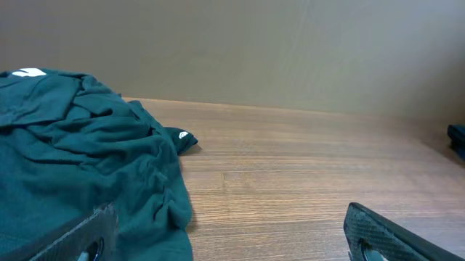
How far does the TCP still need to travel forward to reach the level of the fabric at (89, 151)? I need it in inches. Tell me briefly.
6.8 inches along the approach axis.

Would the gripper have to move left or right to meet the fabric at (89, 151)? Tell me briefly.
Left, judging by the image.

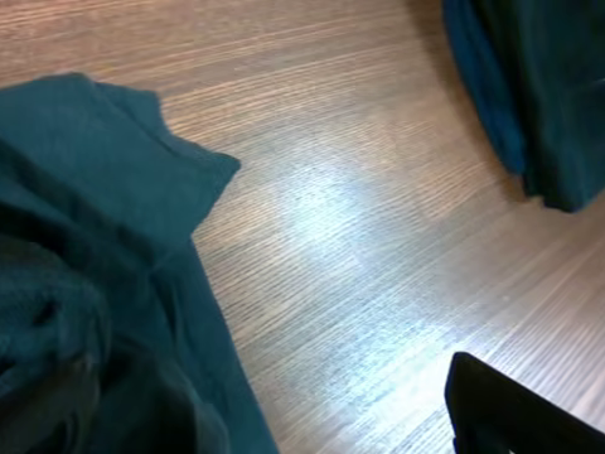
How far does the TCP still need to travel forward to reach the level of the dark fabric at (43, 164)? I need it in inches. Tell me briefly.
4.8 inches along the approach axis.

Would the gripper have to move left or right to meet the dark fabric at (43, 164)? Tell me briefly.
Left, judging by the image.

